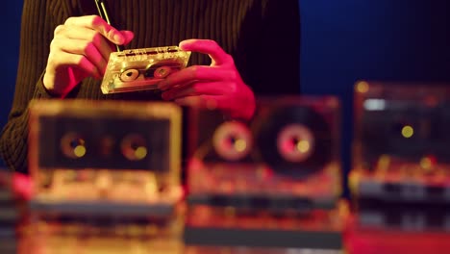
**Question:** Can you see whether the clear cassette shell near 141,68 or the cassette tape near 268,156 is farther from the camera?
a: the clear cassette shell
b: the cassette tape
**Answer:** a

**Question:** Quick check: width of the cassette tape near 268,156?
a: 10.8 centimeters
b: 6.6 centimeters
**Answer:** a

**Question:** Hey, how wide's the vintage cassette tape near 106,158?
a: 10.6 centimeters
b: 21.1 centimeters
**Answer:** a

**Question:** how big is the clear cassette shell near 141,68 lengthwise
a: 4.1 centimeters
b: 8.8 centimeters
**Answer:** b

